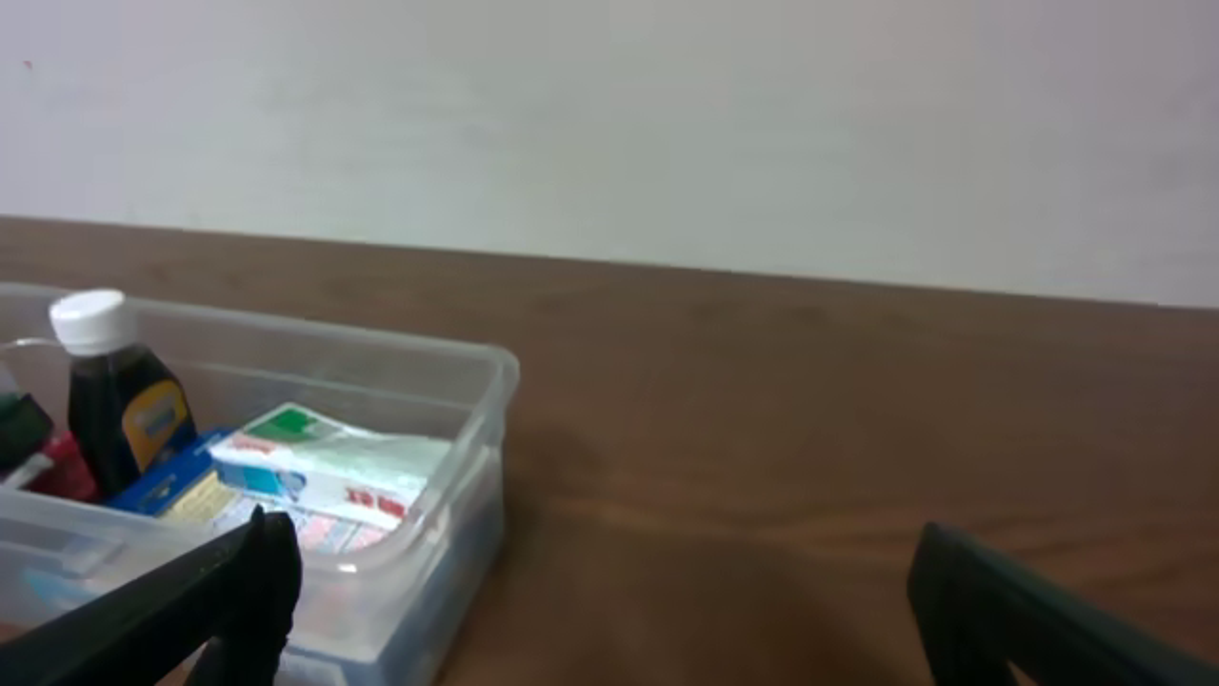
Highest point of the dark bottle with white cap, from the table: 12 cm
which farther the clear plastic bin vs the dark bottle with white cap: The dark bottle with white cap
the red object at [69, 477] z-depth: 31 cm
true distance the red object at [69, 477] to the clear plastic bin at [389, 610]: 23 cm
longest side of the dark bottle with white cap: 9 cm
